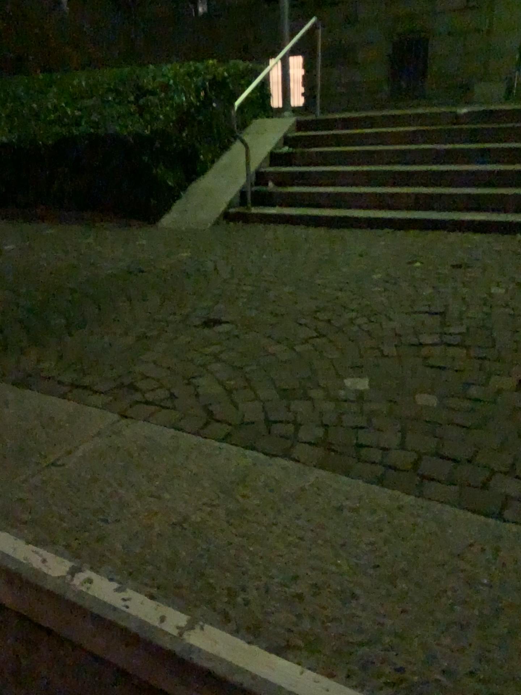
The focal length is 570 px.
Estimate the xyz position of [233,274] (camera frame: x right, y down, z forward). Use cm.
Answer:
(-16, -41, 358)

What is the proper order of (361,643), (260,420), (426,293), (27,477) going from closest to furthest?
(361,643) < (27,477) < (260,420) < (426,293)

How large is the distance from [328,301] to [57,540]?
6.38ft

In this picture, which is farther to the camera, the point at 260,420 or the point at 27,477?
the point at 260,420

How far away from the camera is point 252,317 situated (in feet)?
9.27

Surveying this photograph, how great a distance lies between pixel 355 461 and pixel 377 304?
1410mm

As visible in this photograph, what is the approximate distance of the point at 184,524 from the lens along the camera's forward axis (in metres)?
1.41

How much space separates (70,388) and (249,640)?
135cm

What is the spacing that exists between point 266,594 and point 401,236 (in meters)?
3.68

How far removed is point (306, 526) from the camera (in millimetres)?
1378

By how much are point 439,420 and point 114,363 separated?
130 cm

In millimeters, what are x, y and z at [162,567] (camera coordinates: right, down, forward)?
(-214, 505, 1274)

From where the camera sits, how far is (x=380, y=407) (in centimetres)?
195

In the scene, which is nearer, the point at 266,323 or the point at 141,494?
the point at 141,494

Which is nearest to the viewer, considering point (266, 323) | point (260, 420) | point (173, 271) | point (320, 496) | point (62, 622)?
point (62, 622)

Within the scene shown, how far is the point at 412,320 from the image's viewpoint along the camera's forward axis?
2.67 metres

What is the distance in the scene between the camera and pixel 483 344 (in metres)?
2.37

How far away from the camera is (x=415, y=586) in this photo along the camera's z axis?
1.19 meters

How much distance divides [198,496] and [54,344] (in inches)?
55.5

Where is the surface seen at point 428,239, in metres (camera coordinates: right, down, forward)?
(1.26, -0.75, 4.28)

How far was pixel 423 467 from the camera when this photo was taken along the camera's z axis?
1.60 metres

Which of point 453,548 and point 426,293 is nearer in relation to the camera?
point 453,548

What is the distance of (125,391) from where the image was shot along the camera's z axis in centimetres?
213
